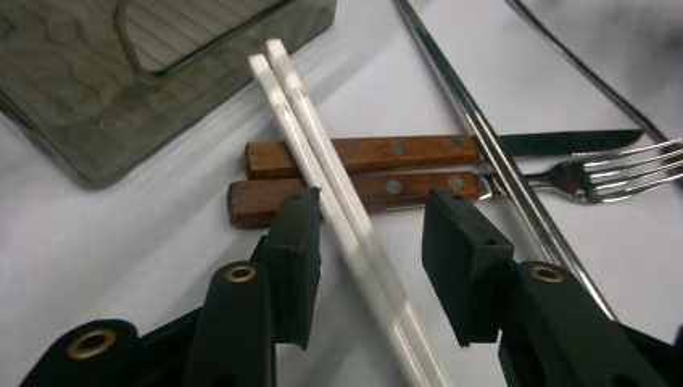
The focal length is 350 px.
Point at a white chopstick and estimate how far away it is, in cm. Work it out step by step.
Location: (345, 213)
Opposite edges: (332, 226), (364, 210)
Size in pixels = √((364 - 332)² + (226 - 210)²) = 36 px
True size ≈ 1.1 cm
Depth = focal length · true size / size in pixels = 350 · 1.1 / 36 = 10.7 cm
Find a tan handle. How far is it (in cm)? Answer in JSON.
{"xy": [372, 153], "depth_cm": 14.0}
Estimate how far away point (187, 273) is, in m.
0.118
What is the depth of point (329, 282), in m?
0.124
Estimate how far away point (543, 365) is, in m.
0.054
